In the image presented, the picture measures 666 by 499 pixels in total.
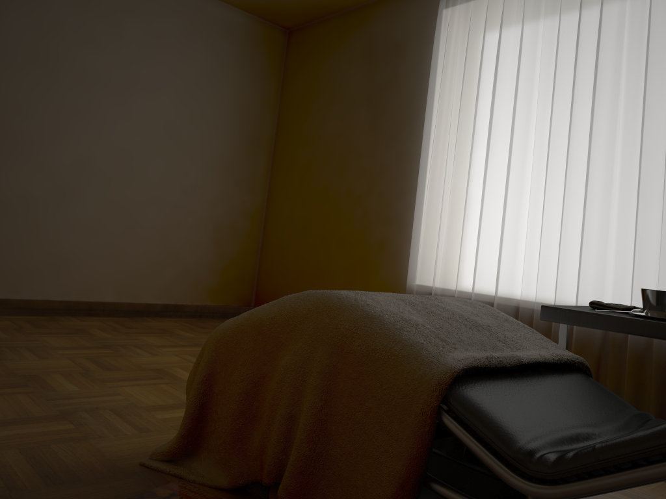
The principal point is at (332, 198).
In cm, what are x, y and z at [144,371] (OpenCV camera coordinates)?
(-81, 75, 248)

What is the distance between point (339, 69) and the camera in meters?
4.38

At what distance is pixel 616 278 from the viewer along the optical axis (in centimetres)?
258

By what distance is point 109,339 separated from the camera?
312cm

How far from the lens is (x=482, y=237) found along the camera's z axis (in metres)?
3.10

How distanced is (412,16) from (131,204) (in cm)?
235

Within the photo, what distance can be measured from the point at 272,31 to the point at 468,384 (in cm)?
427

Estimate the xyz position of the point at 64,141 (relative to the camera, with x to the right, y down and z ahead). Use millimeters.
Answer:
(-1759, -370, 3756)

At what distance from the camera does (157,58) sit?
13.7ft

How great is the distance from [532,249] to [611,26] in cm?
115

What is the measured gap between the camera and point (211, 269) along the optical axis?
4484mm

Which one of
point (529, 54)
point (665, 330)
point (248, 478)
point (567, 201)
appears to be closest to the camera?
point (248, 478)

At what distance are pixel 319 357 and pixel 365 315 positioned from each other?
135mm

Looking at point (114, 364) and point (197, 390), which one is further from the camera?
point (114, 364)

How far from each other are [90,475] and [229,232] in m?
3.25

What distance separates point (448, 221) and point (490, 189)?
31 centimetres

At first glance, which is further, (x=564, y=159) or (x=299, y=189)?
(x=299, y=189)

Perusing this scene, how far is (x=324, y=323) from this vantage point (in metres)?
1.23

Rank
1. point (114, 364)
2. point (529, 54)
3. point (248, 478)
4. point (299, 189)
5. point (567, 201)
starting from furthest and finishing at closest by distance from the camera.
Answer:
point (299, 189) → point (529, 54) → point (567, 201) → point (114, 364) → point (248, 478)

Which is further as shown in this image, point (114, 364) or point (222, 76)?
point (222, 76)

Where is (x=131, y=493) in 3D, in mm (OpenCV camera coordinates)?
(-461, 675, 1311)

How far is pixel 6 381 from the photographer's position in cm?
209

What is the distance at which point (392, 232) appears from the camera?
373 cm
